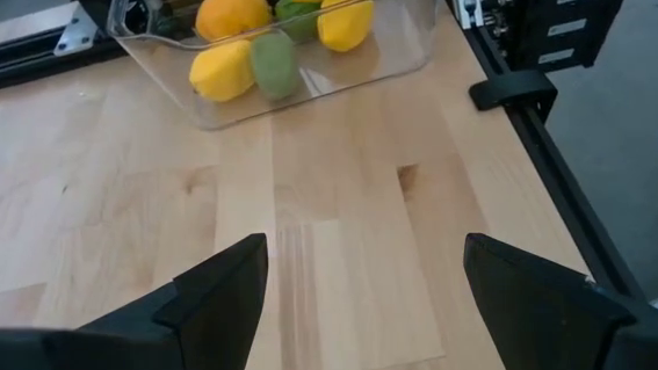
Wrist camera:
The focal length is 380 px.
I want to know how far the point at (580,346) is from the camera. Reply in plain English.
Answer:
Maybe 0.064 meters.
I want to know how far the point at (304,33) is from the camera. Reply in plain English.
Answer:
Maybe 0.297 meters.
I want to know how far the point at (219,236) is from the camera. Reply in plain English.
Answer:
Maybe 0.283 meters.
I want to know how far the point at (269,7) is from the camera. Reply in plain English.
Answer:
Maybe 0.390 meters.
I want to know how far the point at (368,185) is from the camera. Reply in plain English.
Answer:
Maybe 0.282 meters.
I want to know how far the point at (143,55) is from the camera. Reply in plain English.
Answer:
Maybe 0.279 meters.
